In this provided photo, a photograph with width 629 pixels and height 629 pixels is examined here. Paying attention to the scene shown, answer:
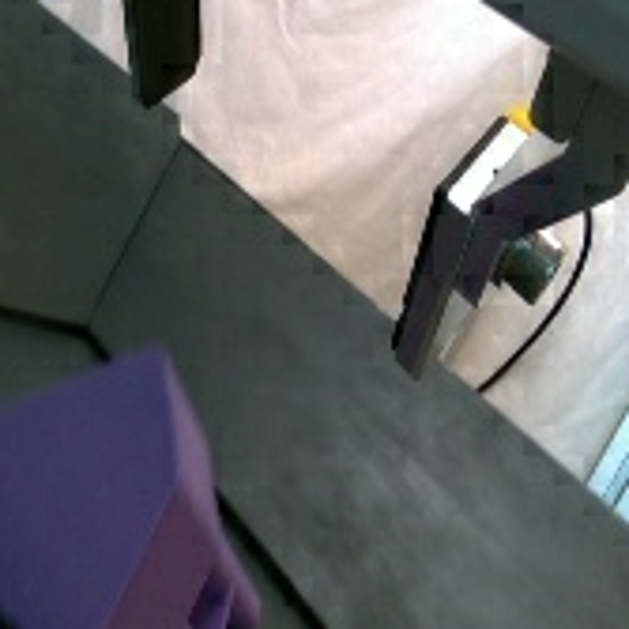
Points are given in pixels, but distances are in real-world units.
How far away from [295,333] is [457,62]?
0.950 feet

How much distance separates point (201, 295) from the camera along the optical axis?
50.9 centimetres

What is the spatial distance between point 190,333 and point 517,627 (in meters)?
0.285

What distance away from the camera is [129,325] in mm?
484

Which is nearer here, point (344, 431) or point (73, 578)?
point (73, 578)

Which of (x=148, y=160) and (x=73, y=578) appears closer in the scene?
(x=73, y=578)

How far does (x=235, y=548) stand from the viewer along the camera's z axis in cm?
39.8

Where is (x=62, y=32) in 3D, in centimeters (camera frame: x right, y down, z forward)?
(-21.9, -18.5, 48.8)

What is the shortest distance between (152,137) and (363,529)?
0.364 m

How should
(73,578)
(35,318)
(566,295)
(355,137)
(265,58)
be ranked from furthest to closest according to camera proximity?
(265,58) > (355,137) > (566,295) > (35,318) > (73,578)

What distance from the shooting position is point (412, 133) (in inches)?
24.46

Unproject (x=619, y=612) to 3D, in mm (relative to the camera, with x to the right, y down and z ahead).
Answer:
(195, 144, 405)

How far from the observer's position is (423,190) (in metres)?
0.604

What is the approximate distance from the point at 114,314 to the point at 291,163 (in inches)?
10.39

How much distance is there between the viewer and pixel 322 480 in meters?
0.428

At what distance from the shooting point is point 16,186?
16.75 inches

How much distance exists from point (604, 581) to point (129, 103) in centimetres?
49.4

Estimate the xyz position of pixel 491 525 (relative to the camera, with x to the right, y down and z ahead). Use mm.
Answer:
(121, 110, 426)

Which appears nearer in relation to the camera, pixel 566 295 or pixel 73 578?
pixel 73 578

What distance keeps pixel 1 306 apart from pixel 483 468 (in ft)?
1.195

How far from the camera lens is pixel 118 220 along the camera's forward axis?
0.527 metres

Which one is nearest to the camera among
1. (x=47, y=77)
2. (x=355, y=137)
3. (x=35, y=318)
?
(x=35, y=318)

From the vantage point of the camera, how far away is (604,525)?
1.438ft
